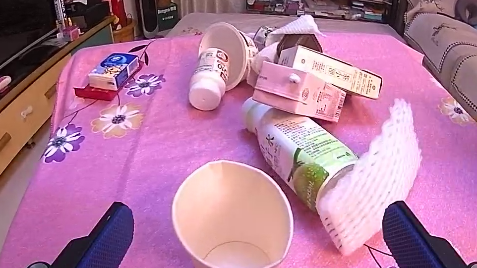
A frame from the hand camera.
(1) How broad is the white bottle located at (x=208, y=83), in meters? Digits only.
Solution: 0.043
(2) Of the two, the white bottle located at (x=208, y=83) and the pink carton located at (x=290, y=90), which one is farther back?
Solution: white bottle
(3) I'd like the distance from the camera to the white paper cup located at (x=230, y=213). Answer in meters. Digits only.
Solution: 0.203
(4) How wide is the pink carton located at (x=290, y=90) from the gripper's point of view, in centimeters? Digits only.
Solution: 3.7
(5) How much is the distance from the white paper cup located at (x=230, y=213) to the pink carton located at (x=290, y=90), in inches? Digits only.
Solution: 4.6
